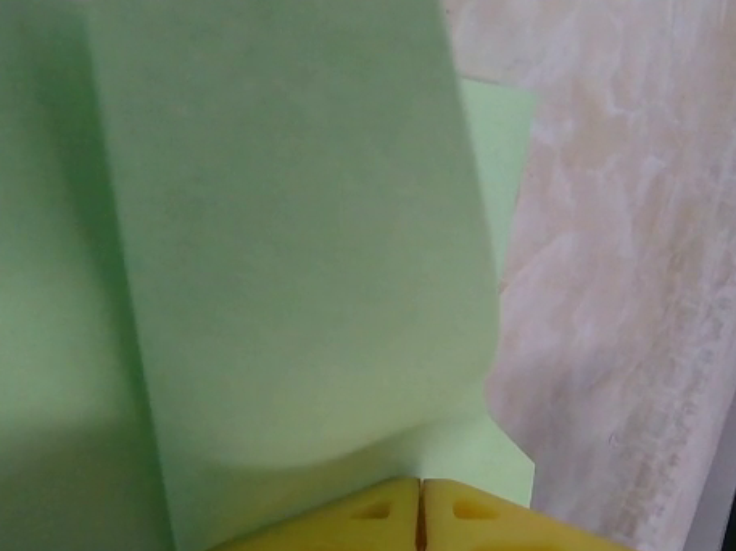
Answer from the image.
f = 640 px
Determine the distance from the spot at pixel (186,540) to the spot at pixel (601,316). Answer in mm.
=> 129 millimetres
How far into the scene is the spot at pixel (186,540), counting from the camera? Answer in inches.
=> 2.8 inches
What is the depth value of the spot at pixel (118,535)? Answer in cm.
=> 6.4 centimetres
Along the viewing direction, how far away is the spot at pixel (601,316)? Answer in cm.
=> 16.8 centimetres
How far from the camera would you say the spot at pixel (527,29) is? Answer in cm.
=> 9.7 centimetres
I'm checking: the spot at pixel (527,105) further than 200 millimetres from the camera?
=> no
